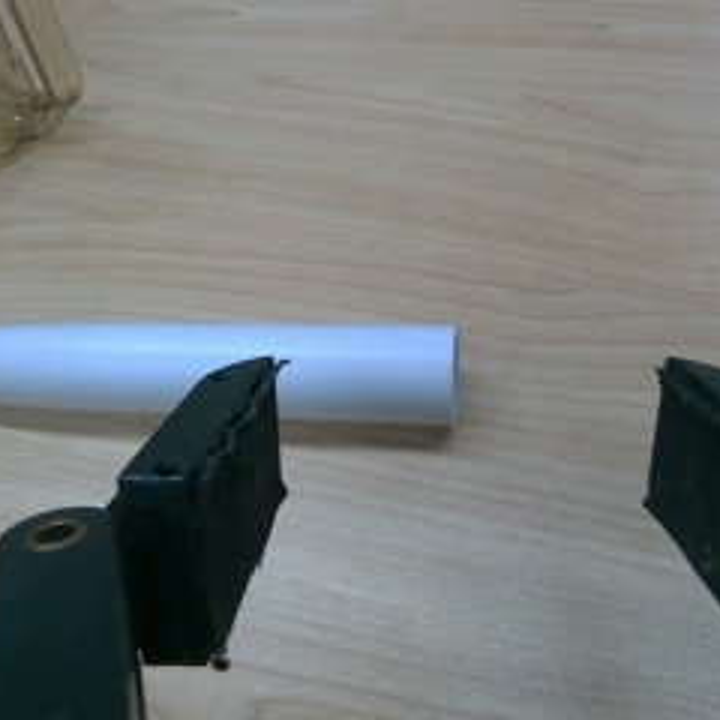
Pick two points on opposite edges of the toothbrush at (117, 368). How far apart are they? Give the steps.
Actual span ≈ 2.4 cm
Edge pixels: (117, 325), (117, 412)
Apparent span = 412 − 325 = 87 px
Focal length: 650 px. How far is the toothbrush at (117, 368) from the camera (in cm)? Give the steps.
Depth = focal length × actual span ÷ apparent span = 650 × 2.4 ÷ 87 = 17.9 cm
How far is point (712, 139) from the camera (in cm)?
22.9
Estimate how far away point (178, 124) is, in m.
0.268
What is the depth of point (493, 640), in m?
0.142
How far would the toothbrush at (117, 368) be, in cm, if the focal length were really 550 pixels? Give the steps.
Depth = focal length × actual span ÷ apparent span = 550 × 2.4 ÷ 87 = 15.2 cm
